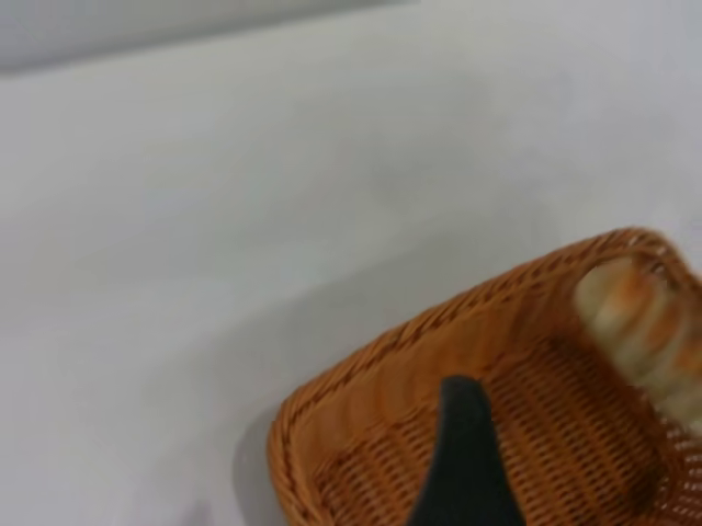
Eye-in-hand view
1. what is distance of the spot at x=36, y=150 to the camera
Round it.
About 0.45 m.
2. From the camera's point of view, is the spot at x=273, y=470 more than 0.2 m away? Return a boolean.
True
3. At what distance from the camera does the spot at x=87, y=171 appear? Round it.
About 0.45 m.
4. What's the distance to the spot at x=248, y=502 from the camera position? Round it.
About 0.40 m.
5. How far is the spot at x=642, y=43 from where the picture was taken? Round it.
About 0.65 m.
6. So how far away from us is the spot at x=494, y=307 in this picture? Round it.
About 0.40 m.
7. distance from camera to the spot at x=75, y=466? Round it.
About 0.38 m.
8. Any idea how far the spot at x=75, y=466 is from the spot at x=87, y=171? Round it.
About 0.19 m.
